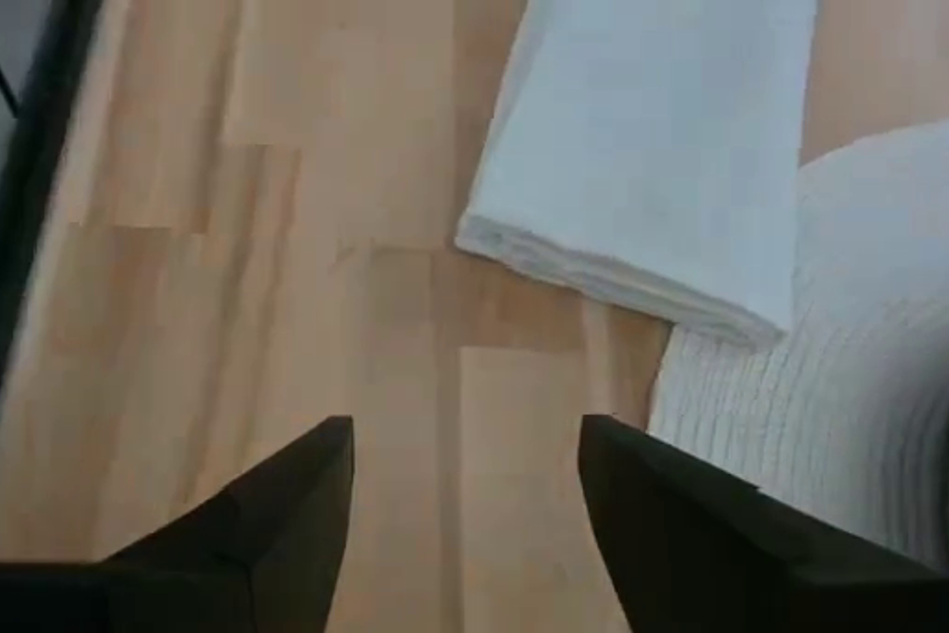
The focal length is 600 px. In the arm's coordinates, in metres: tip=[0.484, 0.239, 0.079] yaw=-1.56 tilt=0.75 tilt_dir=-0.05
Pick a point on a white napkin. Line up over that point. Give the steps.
White napkin: at (633, 204)
Where the gripper would land: (428, 496)
Gap right in the picture ≈ 0.067 m
Gap up in the picture ≈ 0.091 m
Picture right, in the arm's axes = (cos(yaw), sin(yaw)) = (cos(-1.56), sin(-1.56)) = (0.011, -1.000)
Picture up, in the arm's axes = (-sin(yaw), cos(yaw)) = (1.000, 0.011)
Move = gap right * picture right + gap up * picture up = 0.067 * (0.011, -1.000) + 0.091 * (1.000, 0.011) = (0.092, -0.066) m
Target = tip + move = (0.484, 0.239) + (0.092, -0.066) = (0.576, 0.173) m
Distance to move = sqrt(0.092^2 + (-0.066)^2) = 0.113 m
Lined up to begin with (within 0.02 m)? 0.113 >= 0.02, so no
